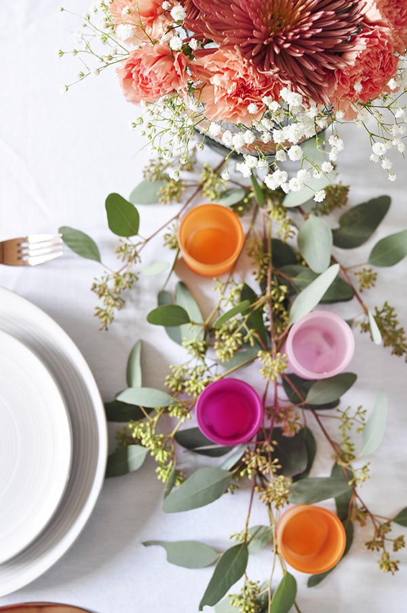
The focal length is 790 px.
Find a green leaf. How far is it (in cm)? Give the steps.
Pixel: (186, 552)
Endpoints: (143, 544), (217, 559)
Size in pixels = √((217 − 143)² + (559 − 544)²) = 76 px
Real size ≈ 6.4 cm
Distance = focal length × real size / size in pixels = 790 × 6.4 / 76 = 66.5 cm
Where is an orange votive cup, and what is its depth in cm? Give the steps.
Pixel: (210, 239)
Endpoints: (209, 276), (211, 204)
Size in pixels = √((211 − 209)² + (276 − 204)²) = 72 px
Real size ≈ 6.4 cm
Distance = focal length × real size / size in pixels = 790 × 6.4 / 72 = 70.2 cm
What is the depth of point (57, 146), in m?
0.706
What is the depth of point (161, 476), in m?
0.667
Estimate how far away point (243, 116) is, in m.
0.498
